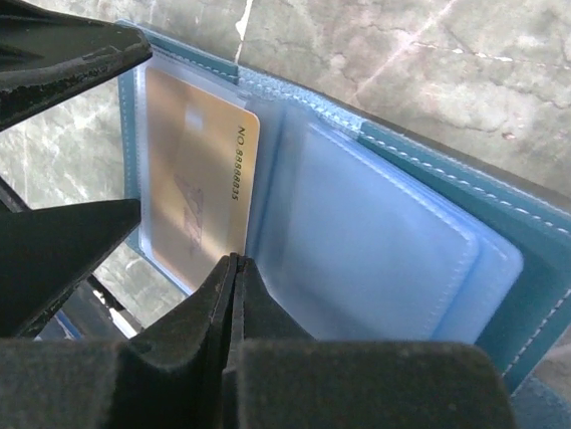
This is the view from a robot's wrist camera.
Is the spot at (x=203, y=155) more than 10cm from where the picture was taken? True or false?
true
What's the camera depth reading for the spot at (x=264, y=94)? Give it in centimetres.
12.5cm
delta depth the spot at (x=100, y=165) vs the spot at (x=308, y=301)? Give it in centimetres.
6.1cm
Which of the two, the spot at (x=554, y=217) or the spot at (x=283, y=181), is further from the camera?
the spot at (x=283, y=181)
